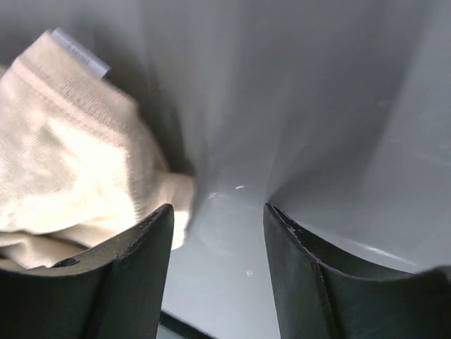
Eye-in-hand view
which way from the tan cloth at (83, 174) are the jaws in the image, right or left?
Right.
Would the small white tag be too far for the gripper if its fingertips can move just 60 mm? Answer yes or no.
Yes.
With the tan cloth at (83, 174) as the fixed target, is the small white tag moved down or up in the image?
Down.
